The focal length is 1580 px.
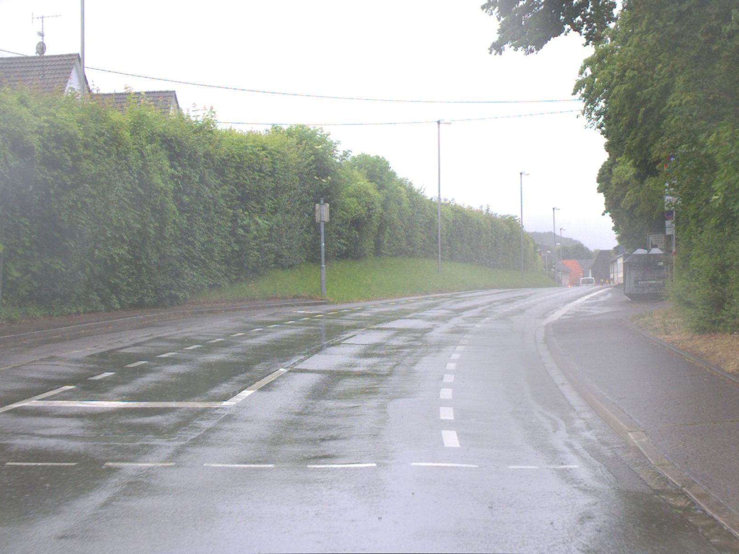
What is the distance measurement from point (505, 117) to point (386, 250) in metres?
57.8

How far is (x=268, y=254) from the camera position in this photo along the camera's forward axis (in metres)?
47.4

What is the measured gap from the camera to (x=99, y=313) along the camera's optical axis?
3511cm

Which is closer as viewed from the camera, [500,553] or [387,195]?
[500,553]

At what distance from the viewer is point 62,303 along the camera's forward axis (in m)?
32.8

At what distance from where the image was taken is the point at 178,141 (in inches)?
1565

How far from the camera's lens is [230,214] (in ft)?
145

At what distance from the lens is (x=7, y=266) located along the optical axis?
1163 inches

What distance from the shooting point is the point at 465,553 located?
26.3 feet

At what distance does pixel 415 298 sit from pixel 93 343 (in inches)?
1343

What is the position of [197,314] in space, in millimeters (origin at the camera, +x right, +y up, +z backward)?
(-4263, -932, -39367)

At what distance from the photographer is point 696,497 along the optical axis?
10144 millimetres

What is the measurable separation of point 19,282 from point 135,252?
18.3 feet

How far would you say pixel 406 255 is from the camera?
7408 cm

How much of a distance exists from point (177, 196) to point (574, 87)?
28533 mm

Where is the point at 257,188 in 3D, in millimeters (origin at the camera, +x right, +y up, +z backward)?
(-3246, 2575, -46038)

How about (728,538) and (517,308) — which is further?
(517,308)

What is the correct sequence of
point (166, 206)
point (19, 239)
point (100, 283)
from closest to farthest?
point (19, 239) < point (100, 283) < point (166, 206)

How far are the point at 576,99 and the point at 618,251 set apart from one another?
1.10 metres

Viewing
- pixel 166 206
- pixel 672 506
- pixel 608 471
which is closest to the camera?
pixel 672 506

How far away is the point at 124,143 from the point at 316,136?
2028cm

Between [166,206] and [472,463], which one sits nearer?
[472,463]

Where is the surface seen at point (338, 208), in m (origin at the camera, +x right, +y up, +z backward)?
(-1.00, 2.18, -51.08)
